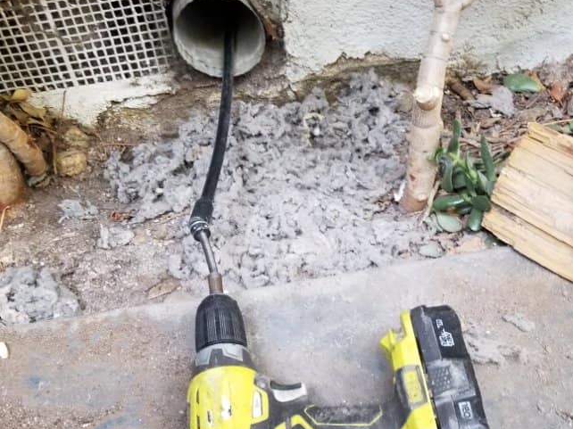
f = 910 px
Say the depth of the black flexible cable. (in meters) 0.910 metres
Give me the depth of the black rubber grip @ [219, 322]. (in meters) 0.745 metres
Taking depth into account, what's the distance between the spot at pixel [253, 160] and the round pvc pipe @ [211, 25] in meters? 0.157 metres
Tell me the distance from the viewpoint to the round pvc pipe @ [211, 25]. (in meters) 0.977 metres
